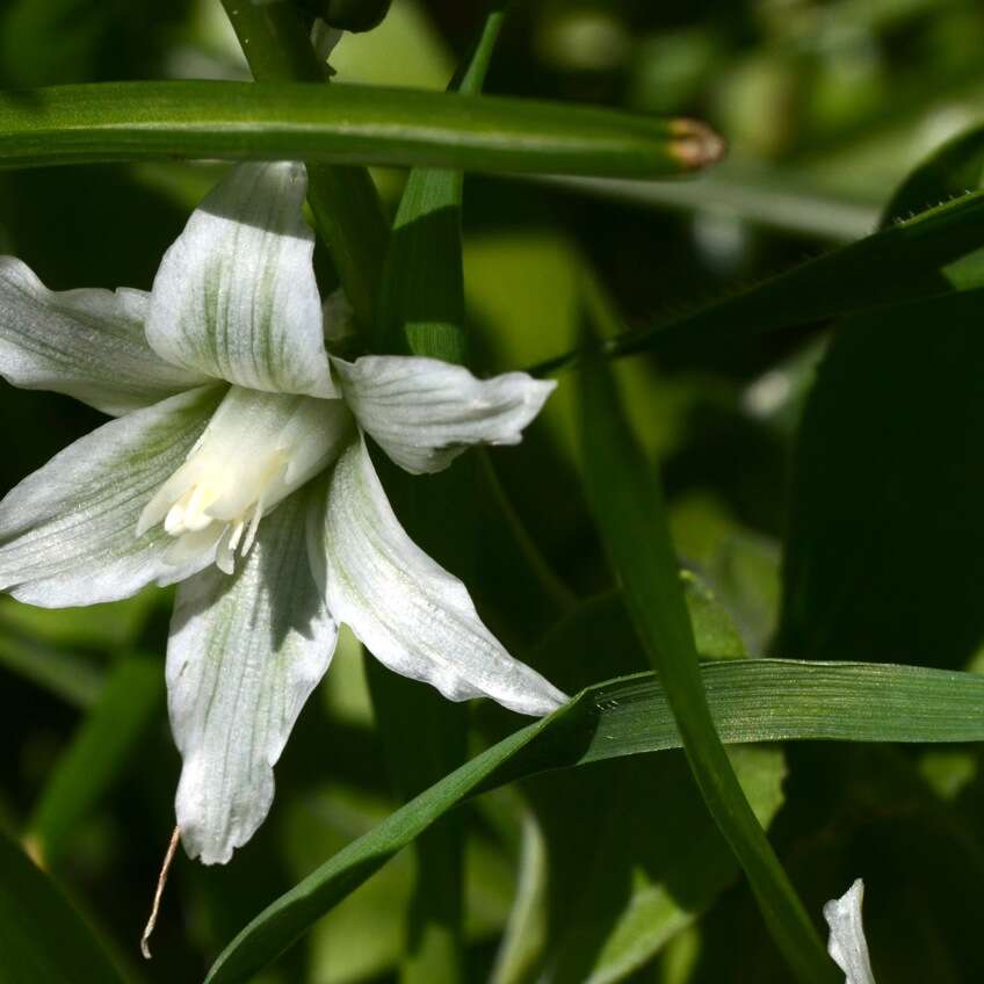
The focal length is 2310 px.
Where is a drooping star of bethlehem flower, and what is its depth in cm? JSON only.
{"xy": [229, 483], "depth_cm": 14.4}
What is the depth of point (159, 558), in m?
0.151
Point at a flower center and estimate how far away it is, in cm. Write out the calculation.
Position in the image: (245, 470)
Opposite edges: (167, 555), (341, 400)
Size in pixels = √((341 - 167)² + (555 - 400)²) = 233 px
Actual size ≈ 1.5 cm
Distance from the camera = focal length × actual size / size in pixels = 2310 × 1.5 / 233 = 14.9 cm
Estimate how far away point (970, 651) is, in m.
0.182
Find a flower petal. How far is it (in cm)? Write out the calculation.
Position in the image: (243, 681)
Opposite edges: (202, 860), (288, 500)
Size in pixels = √((288 - 202)² + (860 - 500)²) = 370 px
Actual size ≈ 2.4 cm
Distance from the camera = focal length × actual size / size in pixels = 2310 × 2.4 / 370 = 15.0 cm
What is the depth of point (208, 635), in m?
0.150
